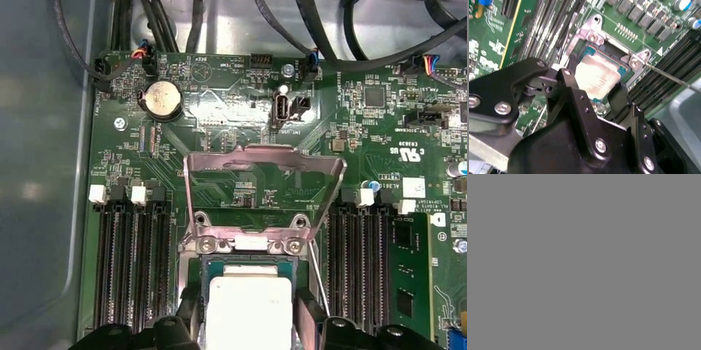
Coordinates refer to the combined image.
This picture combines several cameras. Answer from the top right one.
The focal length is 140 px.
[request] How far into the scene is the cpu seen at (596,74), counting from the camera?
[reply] Roughly 14.4 centimeters.
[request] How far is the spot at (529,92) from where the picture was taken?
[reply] The spot at (529,92) sits about 9.8 centimeters away.
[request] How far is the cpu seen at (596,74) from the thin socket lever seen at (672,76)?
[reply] ~7.8 centimeters
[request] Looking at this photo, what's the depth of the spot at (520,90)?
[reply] 8.6 centimeters.
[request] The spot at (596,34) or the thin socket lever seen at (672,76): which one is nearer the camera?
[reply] Looks like the spot at (596,34).
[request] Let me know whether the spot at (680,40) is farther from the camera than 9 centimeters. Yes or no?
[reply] Yes
